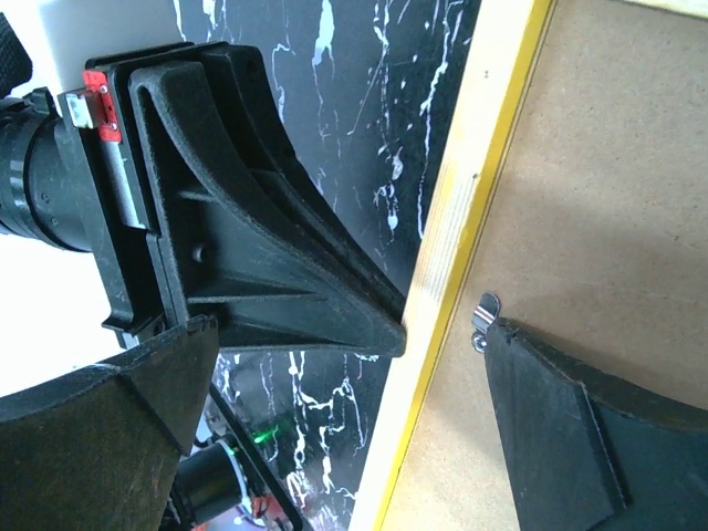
[request] Which is further off, the small silver metal clip @ x=485, y=313 or the point at x=269, y=424?
[reply] point at x=269, y=424
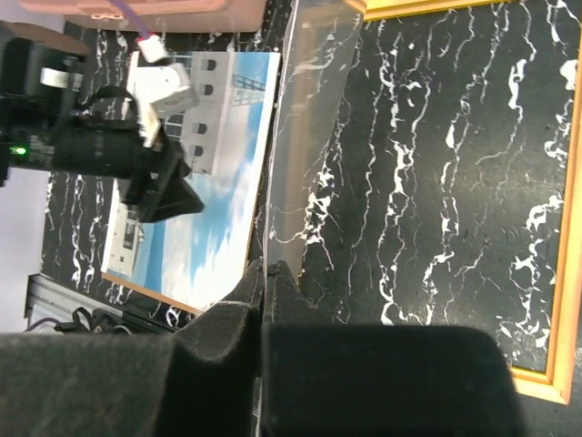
[request] Which is further off, the point at x=51, y=268 or the point at x=354, y=206?
[reply] point at x=51, y=268
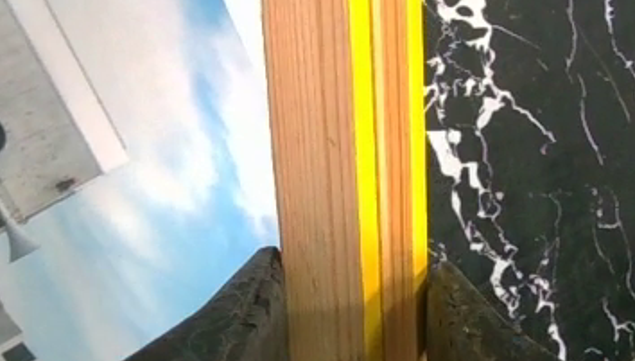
[request] Which is further off, the point at x=162, y=162 or the point at x=397, y=157?
[reply] point at x=162, y=162
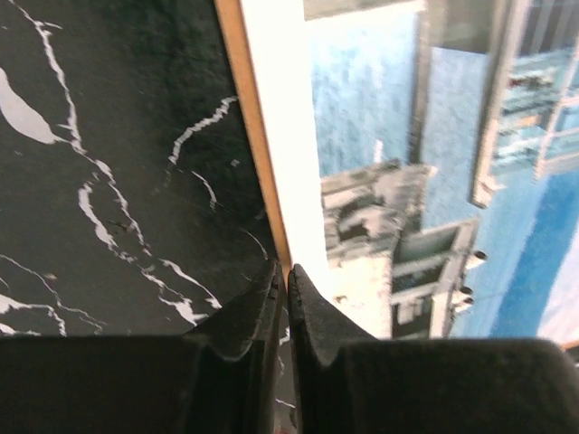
[request] Which is further off, the board @ x=252, y=118 or the point at x=472, y=219?
[reply] point at x=472, y=219
